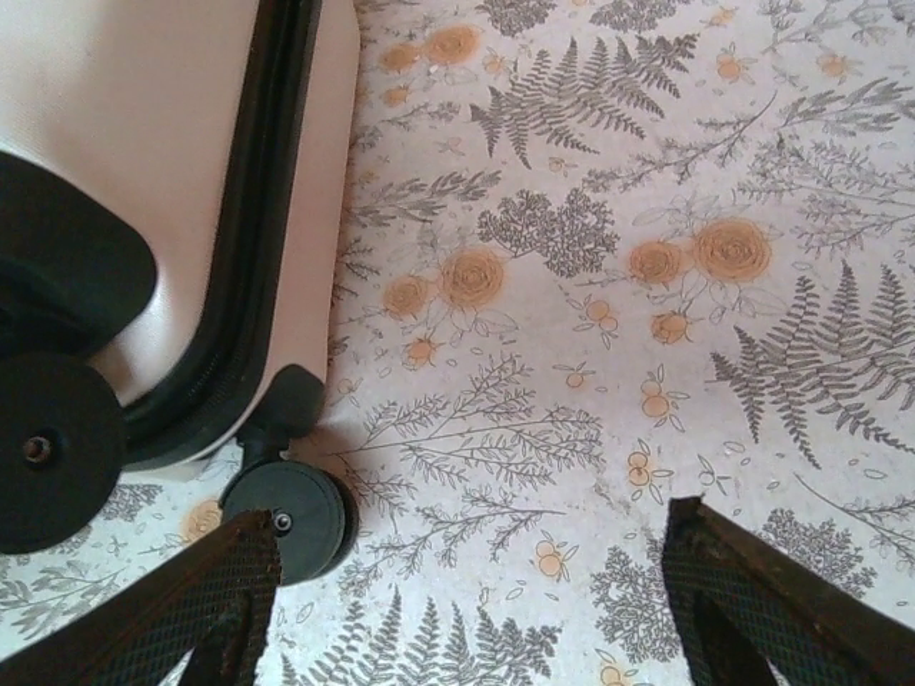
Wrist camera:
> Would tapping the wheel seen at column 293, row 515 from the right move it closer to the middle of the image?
No
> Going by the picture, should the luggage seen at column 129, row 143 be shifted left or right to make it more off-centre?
Left
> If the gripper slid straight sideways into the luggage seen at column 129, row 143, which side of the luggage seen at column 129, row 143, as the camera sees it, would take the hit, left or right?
Right
